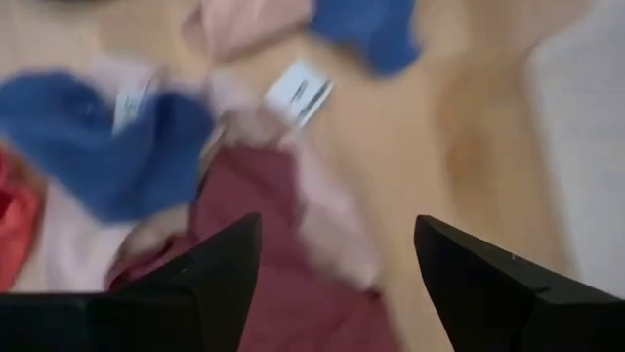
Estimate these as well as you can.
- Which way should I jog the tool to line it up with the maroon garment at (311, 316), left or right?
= left
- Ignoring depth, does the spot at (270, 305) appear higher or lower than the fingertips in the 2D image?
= lower
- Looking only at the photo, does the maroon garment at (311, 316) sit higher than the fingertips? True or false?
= false
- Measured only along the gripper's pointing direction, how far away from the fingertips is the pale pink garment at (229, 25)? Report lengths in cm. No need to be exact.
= 16
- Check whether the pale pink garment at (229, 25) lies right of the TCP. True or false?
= false
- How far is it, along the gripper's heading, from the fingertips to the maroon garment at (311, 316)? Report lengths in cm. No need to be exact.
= 7
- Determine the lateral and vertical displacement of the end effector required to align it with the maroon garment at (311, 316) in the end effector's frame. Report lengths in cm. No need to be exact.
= 1 left, then 11 down
